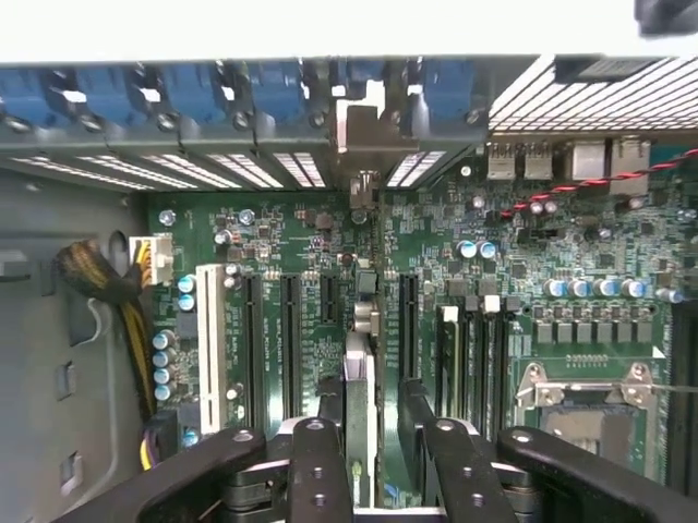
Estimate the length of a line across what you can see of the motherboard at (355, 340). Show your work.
Actual size: about 27.4 cm
Edges: (153, 360), (670, 309)
Apparent size = sqrt((670 - 153)^2 + (360 - 309)^2) = 520 px
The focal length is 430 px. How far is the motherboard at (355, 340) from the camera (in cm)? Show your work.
Distance = focal length * actual size / apparent size = 430 * 27.4 / 520 = 22.7 cm
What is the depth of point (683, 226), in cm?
22.2
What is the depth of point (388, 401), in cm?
22.6
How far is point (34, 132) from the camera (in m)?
0.115
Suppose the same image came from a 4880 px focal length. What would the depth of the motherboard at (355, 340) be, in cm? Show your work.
Distance = focal length * actual size / apparent size = 4880 * 27.4 / 520 = 257.1 cm
